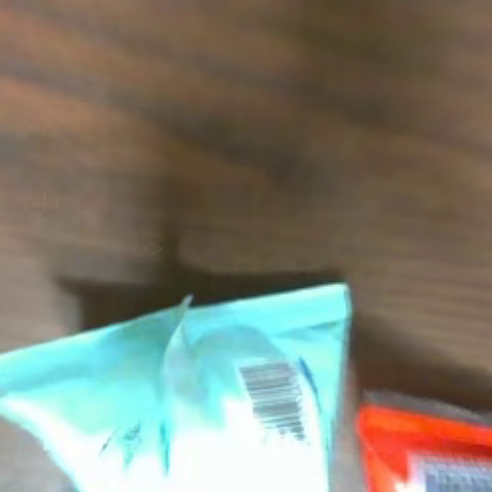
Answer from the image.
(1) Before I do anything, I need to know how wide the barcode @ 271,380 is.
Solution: 1.0 centimetres
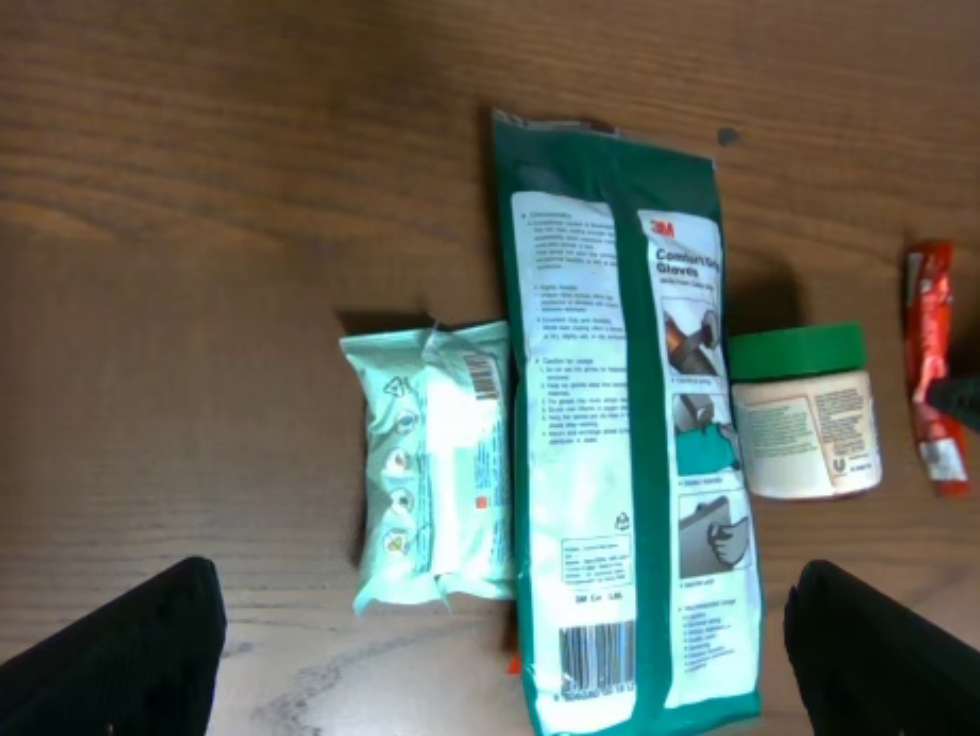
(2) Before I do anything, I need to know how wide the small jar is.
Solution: 6.1 centimetres
